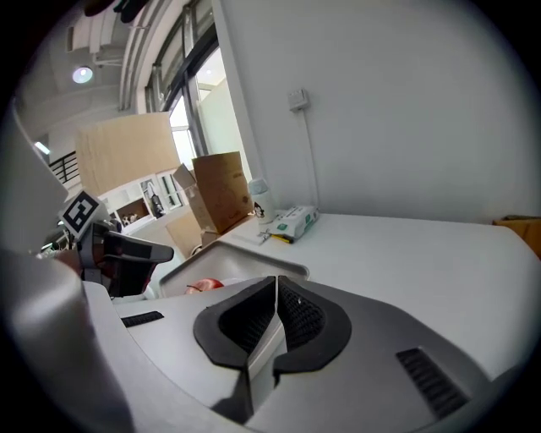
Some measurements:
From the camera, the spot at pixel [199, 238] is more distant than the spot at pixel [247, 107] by 763 mm.
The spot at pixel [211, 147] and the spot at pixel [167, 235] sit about 1087 mm from each other.
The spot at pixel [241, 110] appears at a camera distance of 568 mm.
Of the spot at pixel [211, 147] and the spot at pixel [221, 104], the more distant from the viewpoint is the spot at pixel [211, 147].
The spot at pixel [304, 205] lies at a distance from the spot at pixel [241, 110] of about 632 mm.
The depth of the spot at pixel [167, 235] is 1077 mm.
